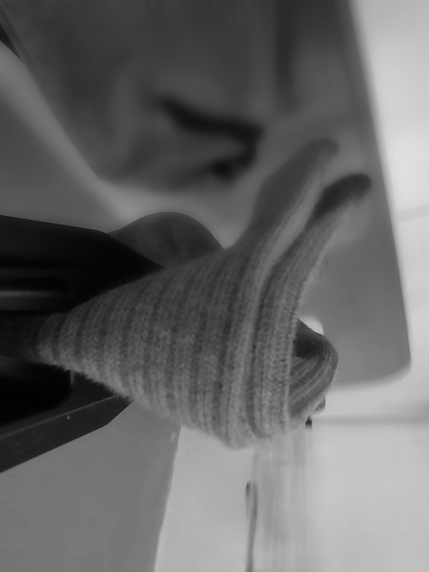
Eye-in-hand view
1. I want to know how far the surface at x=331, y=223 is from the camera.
66mm
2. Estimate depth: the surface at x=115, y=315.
57mm
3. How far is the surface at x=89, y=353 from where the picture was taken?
56mm
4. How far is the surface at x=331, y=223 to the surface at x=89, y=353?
49mm
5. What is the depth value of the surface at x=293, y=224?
61mm
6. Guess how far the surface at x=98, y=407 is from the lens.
61mm
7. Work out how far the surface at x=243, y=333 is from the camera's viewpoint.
51mm
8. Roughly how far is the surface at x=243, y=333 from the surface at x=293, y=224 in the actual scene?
22mm
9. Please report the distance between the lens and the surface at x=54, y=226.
54mm
